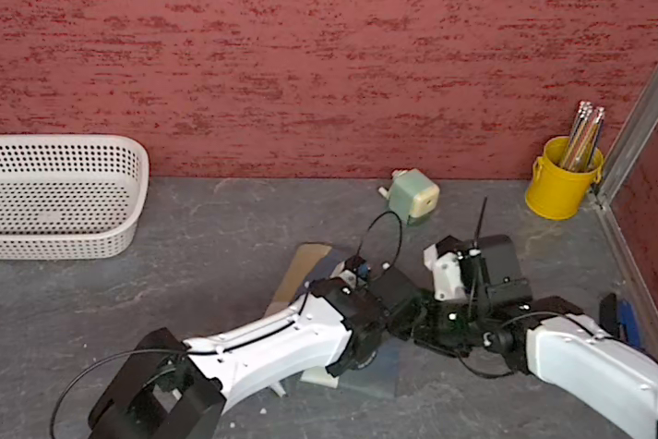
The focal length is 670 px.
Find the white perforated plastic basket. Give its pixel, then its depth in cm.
(70, 193), 121.1 cm
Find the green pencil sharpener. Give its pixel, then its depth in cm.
(411, 196), 112.6 cm
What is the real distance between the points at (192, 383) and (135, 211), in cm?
54.2
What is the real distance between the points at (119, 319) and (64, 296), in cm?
10.7
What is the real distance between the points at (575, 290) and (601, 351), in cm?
55.4
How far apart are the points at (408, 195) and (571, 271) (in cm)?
29.7
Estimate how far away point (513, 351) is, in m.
0.676
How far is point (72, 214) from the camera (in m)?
1.177
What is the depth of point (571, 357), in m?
0.605
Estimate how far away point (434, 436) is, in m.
0.932
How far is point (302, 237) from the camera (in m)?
1.158
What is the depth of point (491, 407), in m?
0.964
